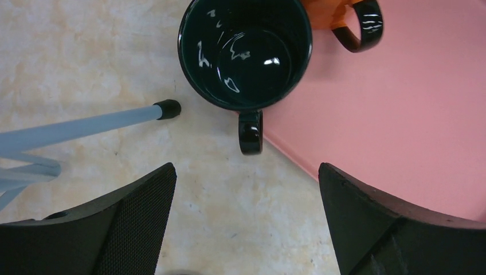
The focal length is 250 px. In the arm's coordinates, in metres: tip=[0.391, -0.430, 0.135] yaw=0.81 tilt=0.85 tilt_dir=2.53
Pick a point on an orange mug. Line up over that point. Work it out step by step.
Orange mug: pixel (326, 11)
Where the gripper would land: (265, 153)
Error right in the picture ≈ 0.053 m
Error up in the picture ≈ 0.117 m
Picture right, in the arm's axes = (cos(yaw), sin(yaw)) = (cos(0.81), sin(0.81)) = (0.689, 0.724)
Picture up, in the arm's axes = (-sin(yaw), cos(yaw)) = (-0.724, 0.689)
Move = error right · picture right + error up · picture up = 0.053 · (0.689, 0.724) + 0.117 · (-0.724, 0.689) = (-0.048, 0.119) m
Goal = tip + move = (0.391, -0.430) + (-0.048, 0.119) = (0.343, -0.311) m
Distance to move = √((-0.048)² + 0.119²) = 0.128 m
Lined up before the move (within 0.02 m)? 0.128 ≥ 0.02, so no
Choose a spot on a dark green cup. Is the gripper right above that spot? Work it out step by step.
Dark green cup: pixel (245, 47)
Where the gripper would land: (265, 153)
Error right in the picture ≈ -0.010 m
Error up in the picture ≈ 0.092 m
Picture right, in the arm's axes = (cos(yaw), sin(yaw)) = (cos(0.81), sin(0.81)) = (0.689, 0.724)
Picture up, in the arm's axes = (-sin(yaw), cos(yaw)) = (-0.724, 0.689)
Move = error right · picture right + error up · picture up = -0.010 · (0.689, 0.724) + 0.092 · (-0.724, 0.689) = (-0.073, 0.056) m
Goal = tip + move = (0.391, -0.430) + (-0.073, 0.056) = (0.318, -0.374) m
Distance to move = √((-0.073)² + 0.056²) = 0.092 m
Lined up (within 0.02 m)? 0.092 ≥ 0.02, so no
